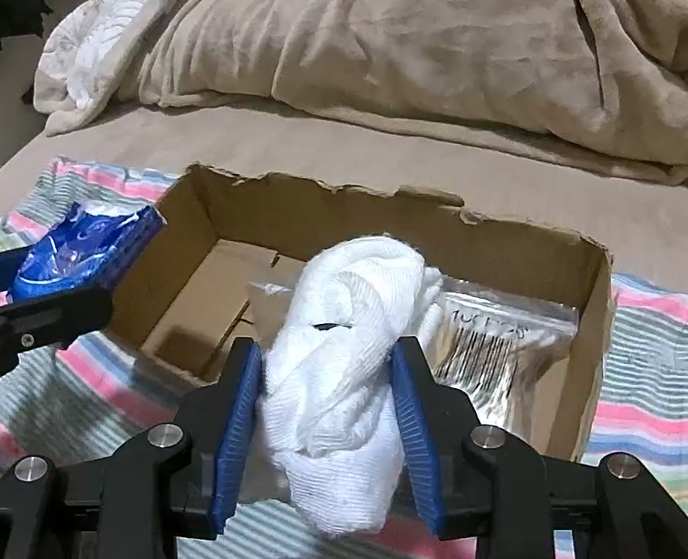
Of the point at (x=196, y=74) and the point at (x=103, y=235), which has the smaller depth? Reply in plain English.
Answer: The point at (x=103, y=235) is closest.
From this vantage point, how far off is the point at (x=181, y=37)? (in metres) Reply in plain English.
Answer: I'd estimate 0.490 m.
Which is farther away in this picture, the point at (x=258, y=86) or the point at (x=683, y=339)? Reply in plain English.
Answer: the point at (x=258, y=86)
